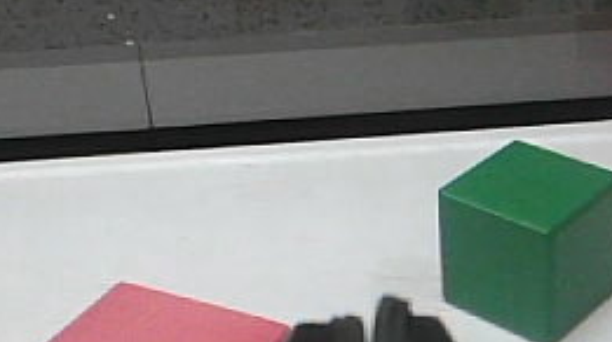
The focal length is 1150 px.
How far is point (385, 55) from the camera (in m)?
0.531
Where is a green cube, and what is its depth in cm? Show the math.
Position in the image: (533, 216)
Opposite edges: (500, 323), (558, 152)
Apparent size = √((558 − 500)² + (323 − 152)²) = 181 px
True size ≈ 6.5 cm
Depth = focal length × true size / apparent size = 1150 × 6.5 / 181 = 41.3 cm
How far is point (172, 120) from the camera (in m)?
0.549
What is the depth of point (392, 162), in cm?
52.4
